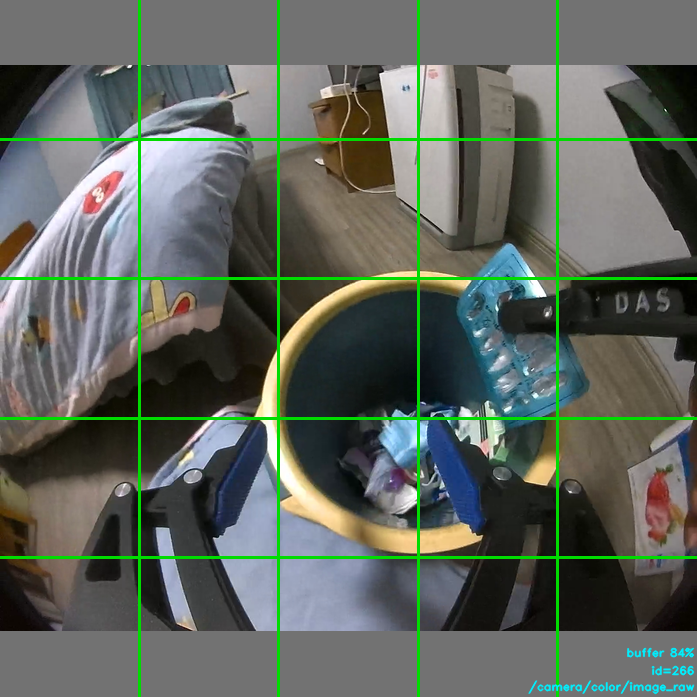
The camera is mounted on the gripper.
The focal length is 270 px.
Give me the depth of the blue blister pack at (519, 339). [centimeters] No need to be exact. 13
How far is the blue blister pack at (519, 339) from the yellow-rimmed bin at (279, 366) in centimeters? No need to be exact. 19
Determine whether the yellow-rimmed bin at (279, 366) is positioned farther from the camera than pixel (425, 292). Nope
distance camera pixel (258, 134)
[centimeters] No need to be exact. 186
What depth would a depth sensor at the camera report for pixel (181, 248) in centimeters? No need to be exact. 18
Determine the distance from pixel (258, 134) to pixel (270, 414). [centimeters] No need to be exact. 285
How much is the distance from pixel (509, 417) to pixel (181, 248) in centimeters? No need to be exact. 28
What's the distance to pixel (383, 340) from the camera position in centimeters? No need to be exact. 32
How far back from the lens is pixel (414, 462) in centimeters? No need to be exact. 28
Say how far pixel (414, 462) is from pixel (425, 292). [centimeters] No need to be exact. 19
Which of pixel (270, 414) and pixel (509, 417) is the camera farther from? pixel (270, 414)
